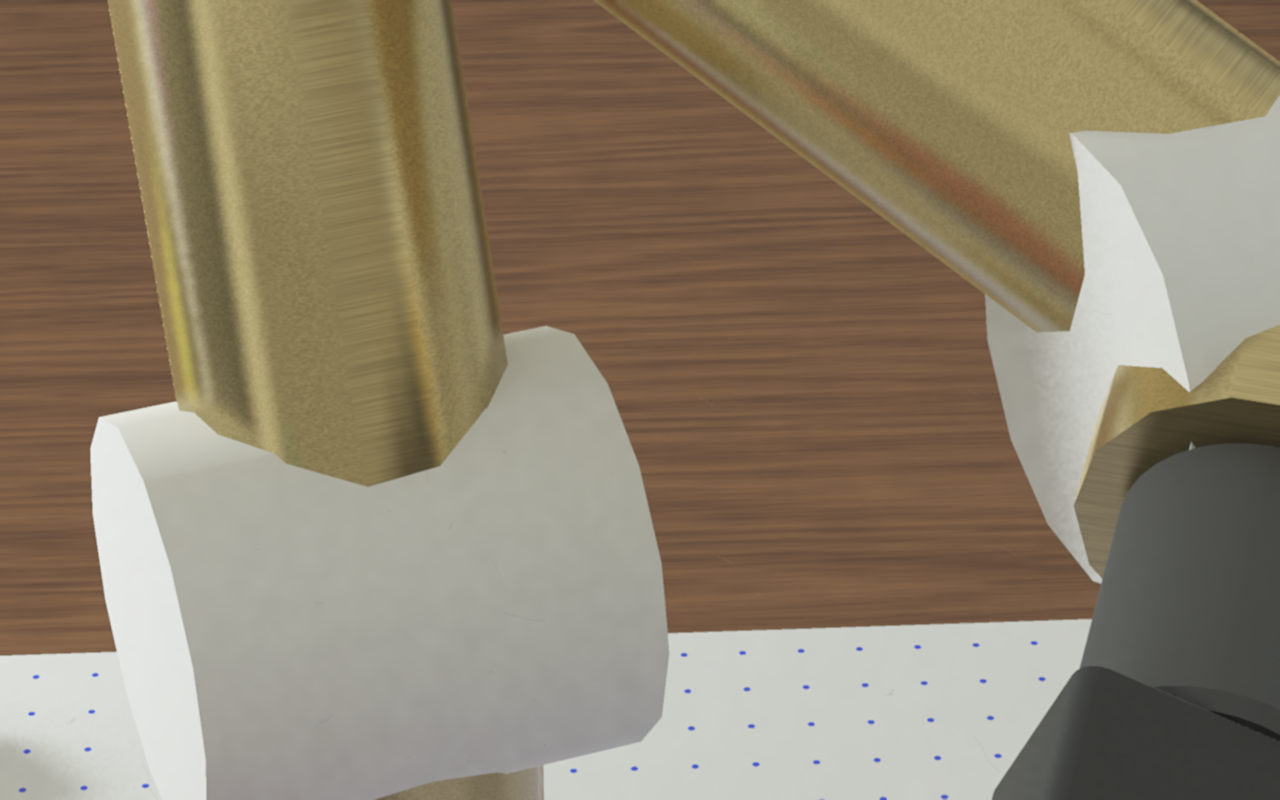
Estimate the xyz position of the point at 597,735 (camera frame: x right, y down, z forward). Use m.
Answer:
(-0.010, 0.080, 0.954)

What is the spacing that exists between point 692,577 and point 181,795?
154.4 cm

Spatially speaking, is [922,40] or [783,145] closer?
[922,40]

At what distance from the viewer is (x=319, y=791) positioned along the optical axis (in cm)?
92.9

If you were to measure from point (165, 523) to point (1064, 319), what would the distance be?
208 millimetres

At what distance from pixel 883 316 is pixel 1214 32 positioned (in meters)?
1.863

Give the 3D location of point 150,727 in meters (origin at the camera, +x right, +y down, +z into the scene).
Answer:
(-0.119, 0.080, 0.970)

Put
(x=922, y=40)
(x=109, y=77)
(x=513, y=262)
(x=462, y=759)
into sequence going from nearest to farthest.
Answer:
1. (x=922, y=40)
2. (x=462, y=759)
3. (x=513, y=262)
4. (x=109, y=77)

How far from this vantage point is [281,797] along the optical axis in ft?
3.036

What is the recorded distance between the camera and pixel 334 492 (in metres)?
0.916

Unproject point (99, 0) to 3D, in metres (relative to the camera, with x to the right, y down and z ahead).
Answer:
(-0.421, -0.311, 3.112)

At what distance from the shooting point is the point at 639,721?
953mm

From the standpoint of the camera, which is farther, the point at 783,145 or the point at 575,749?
the point at 783,145

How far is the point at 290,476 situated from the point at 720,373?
5.787 feet

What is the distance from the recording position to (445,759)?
3.074 ft

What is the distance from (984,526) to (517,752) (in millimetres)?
1602

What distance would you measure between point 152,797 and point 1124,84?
0.432m

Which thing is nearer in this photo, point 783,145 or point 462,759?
point 462,759

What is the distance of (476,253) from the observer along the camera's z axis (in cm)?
93.5

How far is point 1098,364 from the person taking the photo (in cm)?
86.2

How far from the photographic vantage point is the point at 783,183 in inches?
113.36

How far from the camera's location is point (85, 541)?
2518 millimetres

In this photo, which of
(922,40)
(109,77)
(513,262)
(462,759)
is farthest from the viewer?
(109,77)
